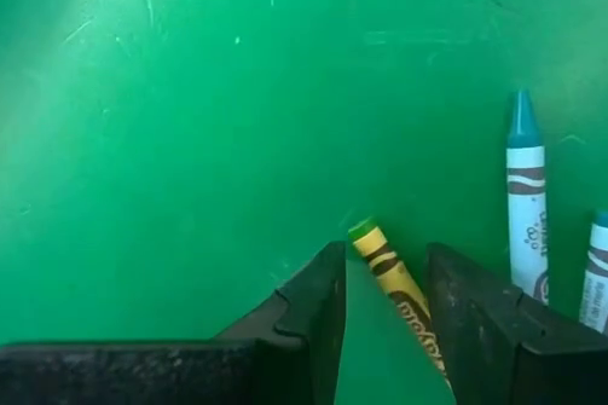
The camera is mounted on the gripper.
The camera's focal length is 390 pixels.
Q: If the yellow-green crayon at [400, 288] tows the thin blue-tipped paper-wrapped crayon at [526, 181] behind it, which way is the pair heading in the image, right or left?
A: left
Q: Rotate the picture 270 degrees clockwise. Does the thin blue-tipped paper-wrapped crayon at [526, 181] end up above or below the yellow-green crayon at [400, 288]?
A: above
